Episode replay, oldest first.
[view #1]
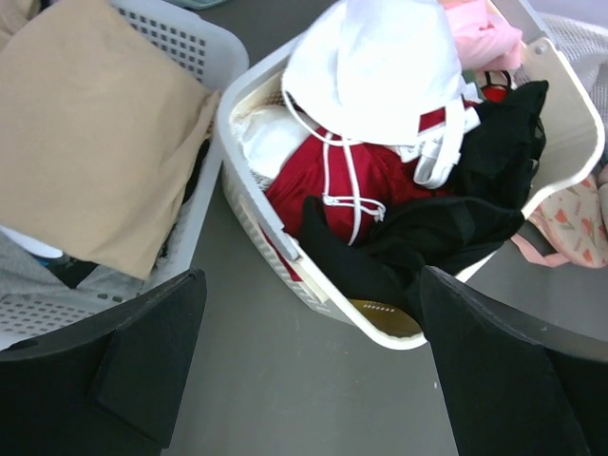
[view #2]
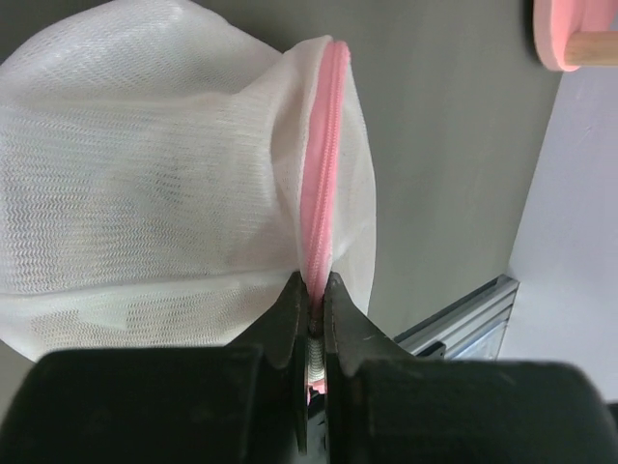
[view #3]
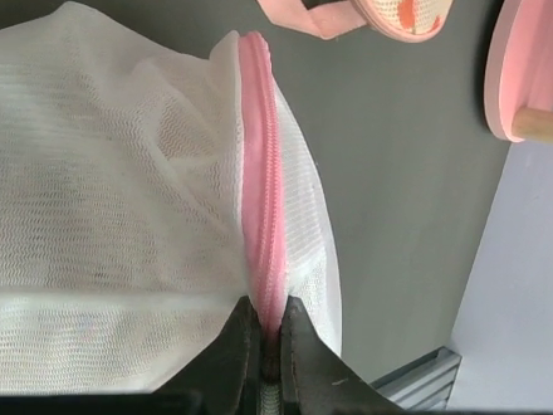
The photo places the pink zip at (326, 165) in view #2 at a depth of 4.9 inches.
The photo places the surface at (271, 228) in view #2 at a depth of 6.2 inches.
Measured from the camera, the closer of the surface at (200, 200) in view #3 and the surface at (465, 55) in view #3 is the surface at (200, 200) in view #3.
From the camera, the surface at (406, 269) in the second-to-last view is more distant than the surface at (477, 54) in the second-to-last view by 2.1 inches.
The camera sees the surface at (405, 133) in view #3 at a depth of 16.5 inches.
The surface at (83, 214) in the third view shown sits 6.0 inches from the camera.
